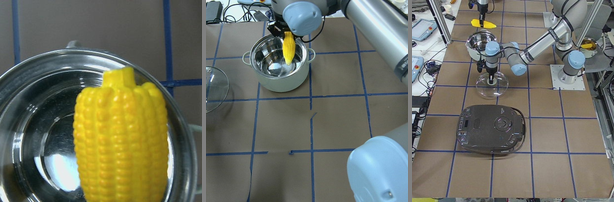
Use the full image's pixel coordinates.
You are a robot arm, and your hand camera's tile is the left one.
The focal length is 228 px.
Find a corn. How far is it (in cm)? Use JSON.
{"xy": [119, 157], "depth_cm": 11.4}
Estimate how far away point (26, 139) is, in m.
0.31
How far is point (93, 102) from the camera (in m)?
0.12
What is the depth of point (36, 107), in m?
0.30
